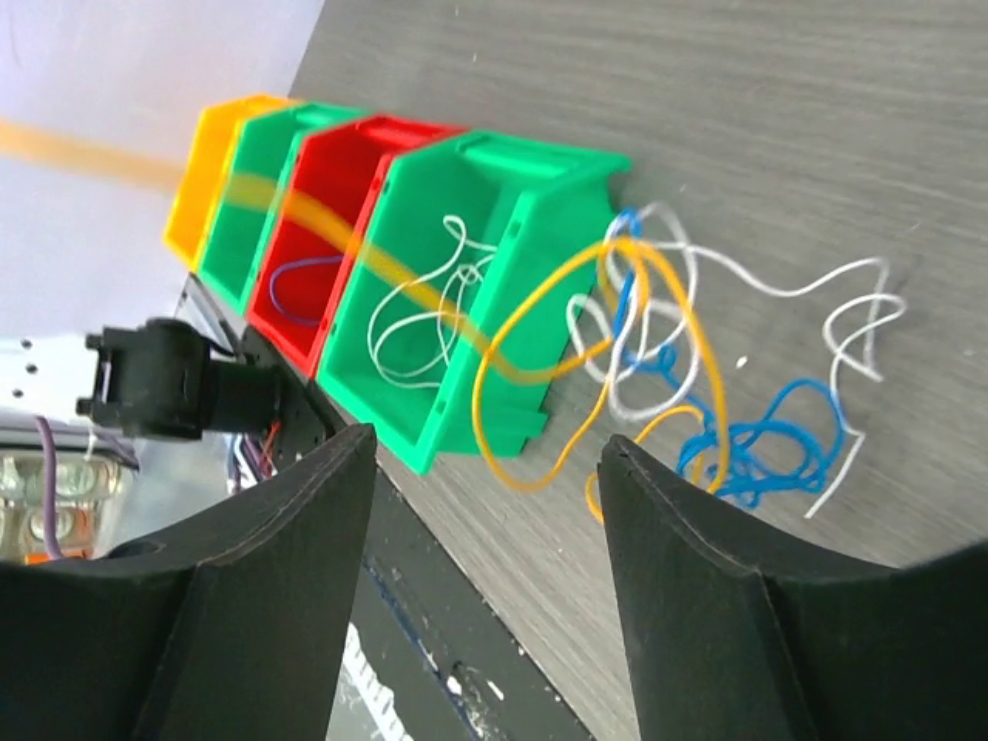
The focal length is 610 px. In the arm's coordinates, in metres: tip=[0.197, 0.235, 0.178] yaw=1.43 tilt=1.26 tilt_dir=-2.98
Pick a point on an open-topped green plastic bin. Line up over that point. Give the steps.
Open-topped green plastic bin: pixel (527, 196)
Where the gripper would land: (735, 484)
Error right in the image: about -0.049 m
Error up in the image: about 0.123 m
Image right, in the arm's axes = (cos(yaw), sin(yaw)) = (cos(1.43), sin(1.43)) = (0.140, 0.990)
Image up, in the arm's axes = (-sin(yaw), cos(yaw)) = (-0.990, 0.140)
Move = error right * image right + error up * image up = -0.049 * (0.140, 0.990) + 0.123 * (-0.990, 0.140) = (-0.129, -0.031) m
New position = tip + move = (0.197, 0.235) + (-0.129, -0.031) = (0.068, 0.204) m
Distance to move = sqrt((-0.129)^2 + (-0.031)^2) = 0.133 m
Lined up before moving (within 0.02 m)? 0.133 >= 0.02, so no
